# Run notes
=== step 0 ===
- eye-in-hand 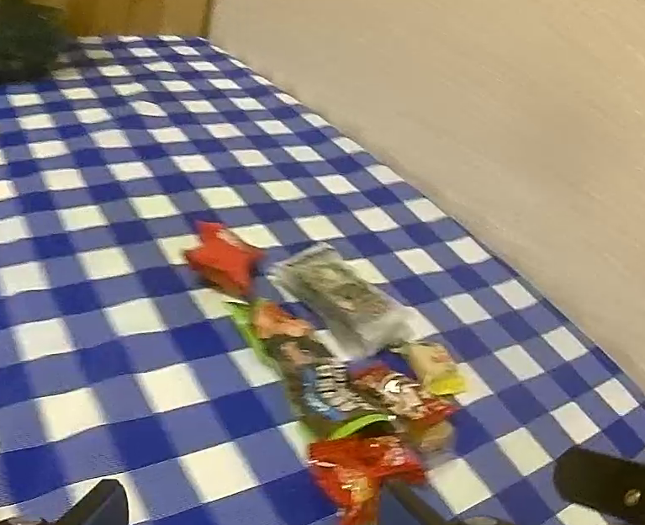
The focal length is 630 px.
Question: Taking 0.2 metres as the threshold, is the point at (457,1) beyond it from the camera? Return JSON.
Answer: {"value": true}

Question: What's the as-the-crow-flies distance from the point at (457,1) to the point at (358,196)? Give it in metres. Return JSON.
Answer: {"value_m": 0.19}

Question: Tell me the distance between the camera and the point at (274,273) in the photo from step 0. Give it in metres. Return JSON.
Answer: {"value_m": 0.40}

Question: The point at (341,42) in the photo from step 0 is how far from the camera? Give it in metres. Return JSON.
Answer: {"value_m": 0.61}

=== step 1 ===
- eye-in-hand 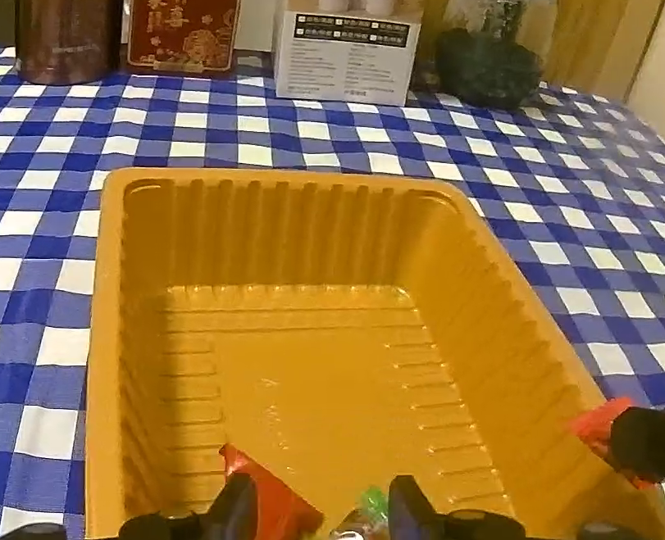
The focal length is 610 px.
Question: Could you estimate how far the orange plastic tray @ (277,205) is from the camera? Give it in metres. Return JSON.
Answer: {"value_m": 0.35}

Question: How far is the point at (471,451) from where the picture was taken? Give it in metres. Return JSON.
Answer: {"value_m": 0.29}

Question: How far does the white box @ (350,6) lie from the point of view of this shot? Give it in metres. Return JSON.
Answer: {"value_m": 0.54}

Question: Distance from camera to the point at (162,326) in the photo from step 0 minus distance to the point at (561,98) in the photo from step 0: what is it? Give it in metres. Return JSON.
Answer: {"value_m": -0.09}

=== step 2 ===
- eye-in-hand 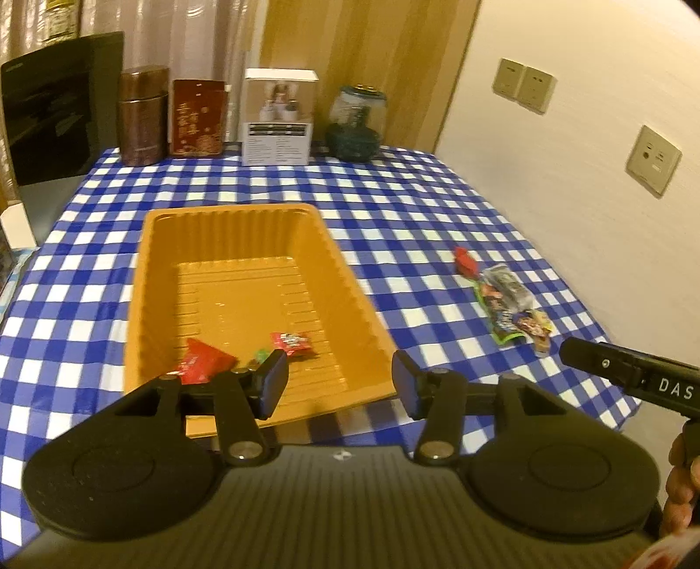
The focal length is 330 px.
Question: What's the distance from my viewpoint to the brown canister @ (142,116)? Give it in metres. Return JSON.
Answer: {"value_m": 0.48}

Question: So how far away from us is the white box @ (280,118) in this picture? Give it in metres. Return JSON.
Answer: {"value_m": 0.55}

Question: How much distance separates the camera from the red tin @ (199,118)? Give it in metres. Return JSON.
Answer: {"value_m": 0.53}

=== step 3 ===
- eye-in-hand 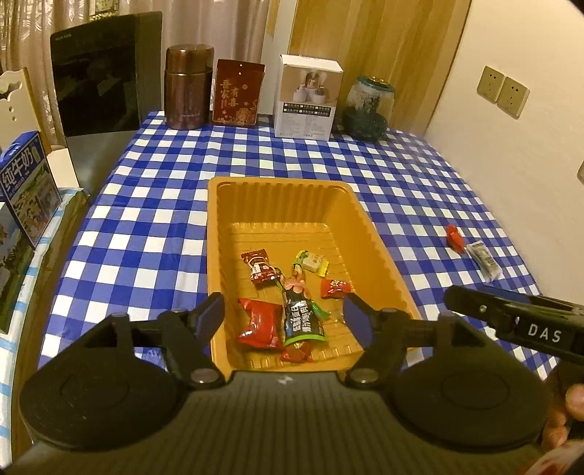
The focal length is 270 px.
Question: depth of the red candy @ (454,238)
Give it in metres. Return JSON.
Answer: {"value_m": 0.42}

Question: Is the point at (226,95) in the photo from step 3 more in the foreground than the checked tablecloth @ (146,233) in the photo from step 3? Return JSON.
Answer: {"value": false}

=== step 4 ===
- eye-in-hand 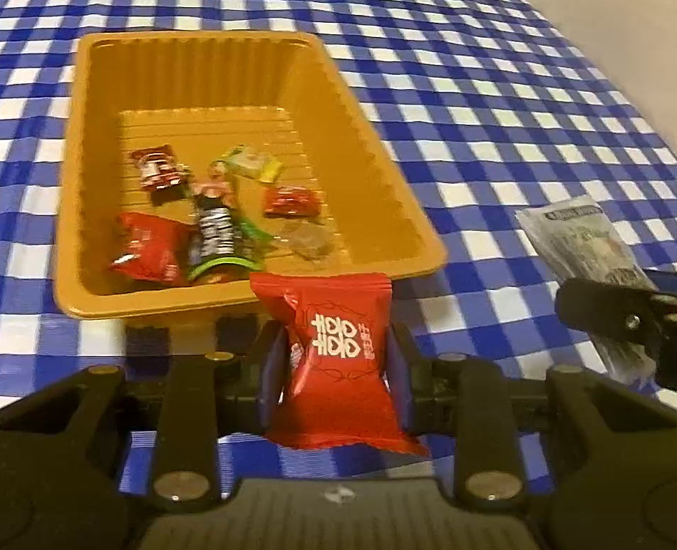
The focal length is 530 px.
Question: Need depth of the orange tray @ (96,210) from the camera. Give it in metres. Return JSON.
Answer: {"value_m": 0.30}

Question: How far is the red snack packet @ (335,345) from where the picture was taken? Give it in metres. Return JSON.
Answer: {"value_m": 0.14}

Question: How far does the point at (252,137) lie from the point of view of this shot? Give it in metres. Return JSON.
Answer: {"value_m": 0.43}

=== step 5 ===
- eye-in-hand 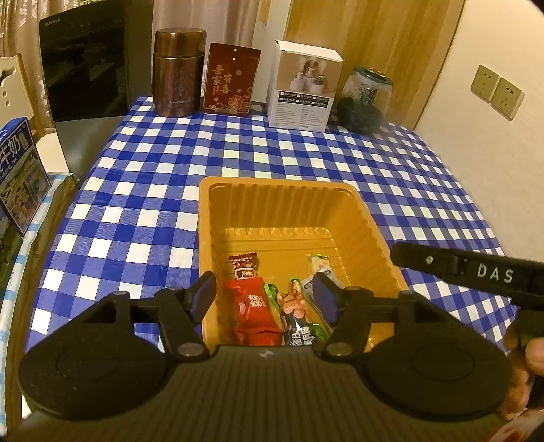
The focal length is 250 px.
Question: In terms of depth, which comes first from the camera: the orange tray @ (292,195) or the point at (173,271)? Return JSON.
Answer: {"value": "point at (173,271)"}

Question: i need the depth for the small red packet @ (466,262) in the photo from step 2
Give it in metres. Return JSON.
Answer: {"value_m": 0.45}

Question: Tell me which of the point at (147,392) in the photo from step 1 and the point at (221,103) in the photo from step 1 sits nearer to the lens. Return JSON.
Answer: {"value": "point at (147,392) in the photo from step 1"}

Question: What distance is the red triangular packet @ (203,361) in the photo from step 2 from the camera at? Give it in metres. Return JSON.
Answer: {"value_m": 0.25}

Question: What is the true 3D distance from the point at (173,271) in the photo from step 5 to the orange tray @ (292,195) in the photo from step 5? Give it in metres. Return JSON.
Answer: {"value_m": 0.17}

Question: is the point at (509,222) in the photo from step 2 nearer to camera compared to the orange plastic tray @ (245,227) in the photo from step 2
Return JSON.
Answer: {"value": false}

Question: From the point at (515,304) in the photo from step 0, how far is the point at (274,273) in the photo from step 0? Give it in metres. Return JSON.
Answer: {"value_m": 0.19}

